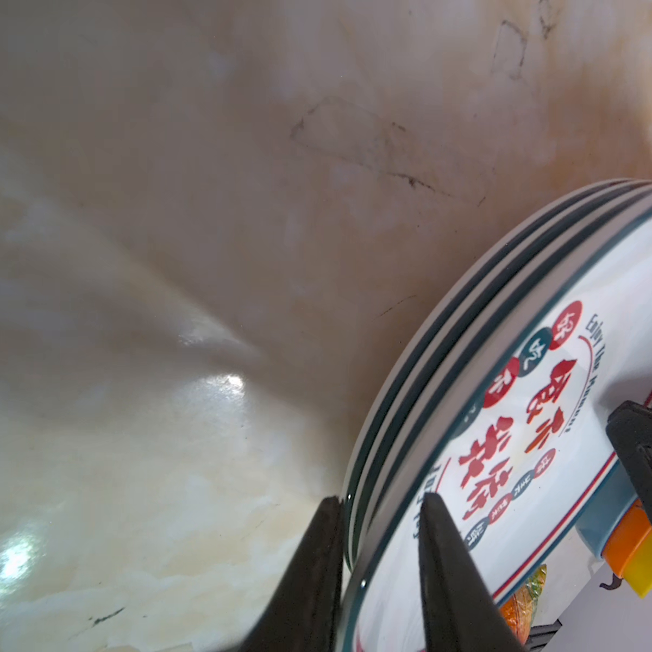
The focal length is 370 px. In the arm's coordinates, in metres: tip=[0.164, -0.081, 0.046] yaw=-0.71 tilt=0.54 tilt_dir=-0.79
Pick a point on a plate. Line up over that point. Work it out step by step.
Plate: at (501, 442)
Spot straight below the gripper: (367, 510)
Error right in the image ≈ 0.072 m
Error up in the image ≈ -0.030 m, ignoring height (the point only appears above the landing spot because of the viewpoint)
Image right, in the arm's axes = (cos(yaw), sin(yaw)) = (cos(-0.71), sin(-0.71)) = (0.758, -0.652)
Image up, in the arm's axes = (-sin(yaw), cos(yaw)) = (0.652, 0.758)
Move = error right × image right + error up × image up = 0.072 × (0.758, -0.652) + (-0.030) × (0.652, 0.758) = (0.035, -0.070) m
Goal = tip + move = (0.164, -0.081) + (0.035, -0.070) = (0.199, -0.151) m
Length of the move = √(0.035² + (-0.070)²) = 0.078 m
Lined up before moving (within 0.02 m)? 0.078 ≥ 0.02, so no
